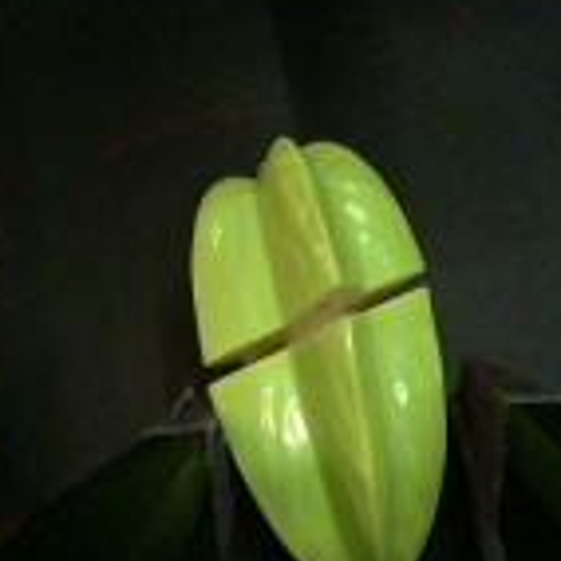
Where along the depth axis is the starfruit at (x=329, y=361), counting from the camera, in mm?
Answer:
113 mm from the camera.
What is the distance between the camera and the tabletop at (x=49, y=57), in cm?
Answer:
18.0 cm from the camera.
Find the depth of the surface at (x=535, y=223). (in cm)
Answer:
Approximately 16.4 cm.
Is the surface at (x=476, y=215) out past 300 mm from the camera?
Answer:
no
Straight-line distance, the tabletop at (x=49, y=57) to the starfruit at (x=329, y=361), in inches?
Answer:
Close to 4.5 in.
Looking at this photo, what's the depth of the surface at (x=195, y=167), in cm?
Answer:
Looks like 16.9 cm.
